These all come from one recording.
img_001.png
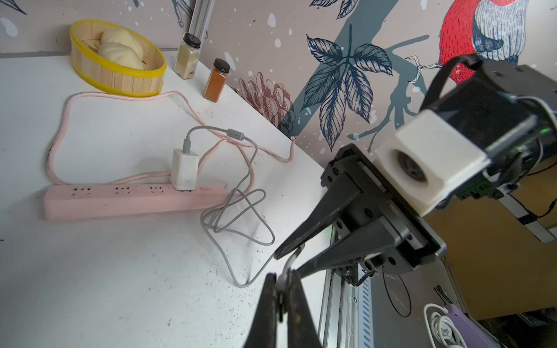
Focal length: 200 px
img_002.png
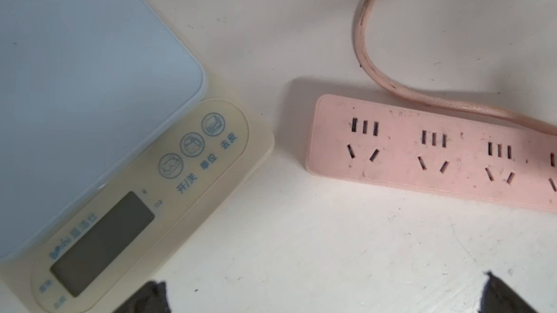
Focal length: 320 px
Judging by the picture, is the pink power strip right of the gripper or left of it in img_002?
right
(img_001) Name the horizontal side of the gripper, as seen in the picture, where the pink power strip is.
left
